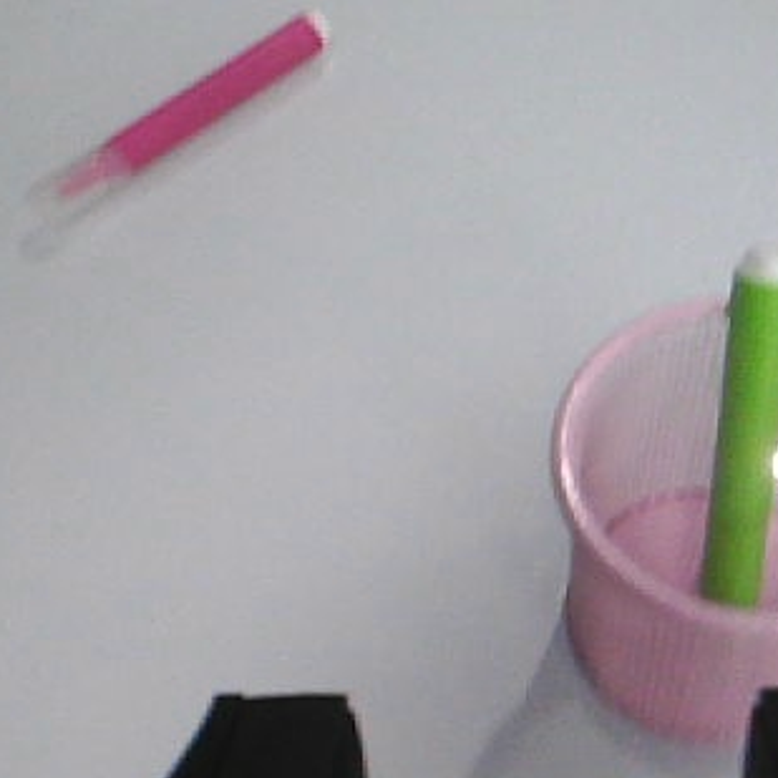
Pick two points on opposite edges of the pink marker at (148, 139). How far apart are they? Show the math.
True span ≈ 12.3 cm
Edge pixels: (46, 207), (326, 23)
Apparent span = √((326 - 46)² + (207 - 23)²) = 335 px
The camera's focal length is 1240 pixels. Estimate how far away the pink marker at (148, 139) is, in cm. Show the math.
Depth = focal length · true span / apparent span = 1240 · 12.3 / 335 = 45.5 cm
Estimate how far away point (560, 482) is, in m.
0.269
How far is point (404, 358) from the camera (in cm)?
40.9
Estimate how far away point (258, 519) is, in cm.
37.9
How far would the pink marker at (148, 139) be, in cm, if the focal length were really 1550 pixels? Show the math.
Depth = focal length · true span / apparent span = 1550 · 12.3 / 335 = 56.9 cm
